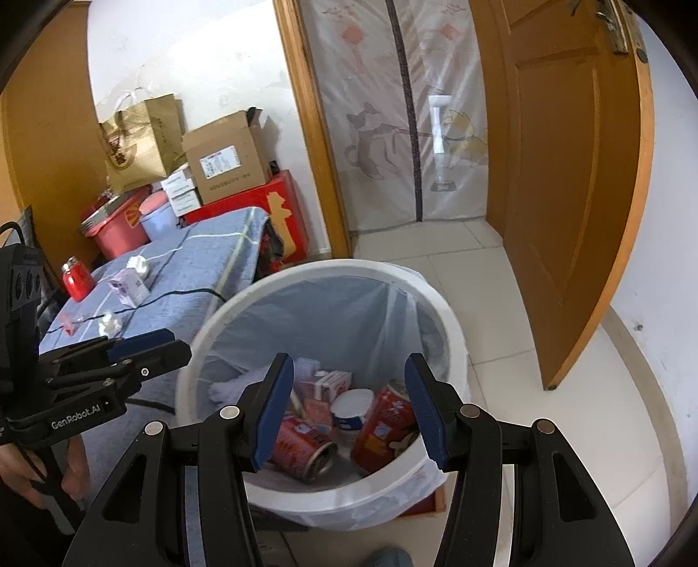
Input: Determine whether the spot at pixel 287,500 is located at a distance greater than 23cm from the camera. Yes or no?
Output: no
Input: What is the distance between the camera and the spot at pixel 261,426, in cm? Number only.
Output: 7.3
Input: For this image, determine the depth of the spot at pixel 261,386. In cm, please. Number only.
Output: 9.2
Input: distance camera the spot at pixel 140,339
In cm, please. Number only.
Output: 15.8
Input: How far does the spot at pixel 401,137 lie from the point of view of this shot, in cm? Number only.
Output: 107.8
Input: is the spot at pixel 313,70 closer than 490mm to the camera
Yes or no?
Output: no
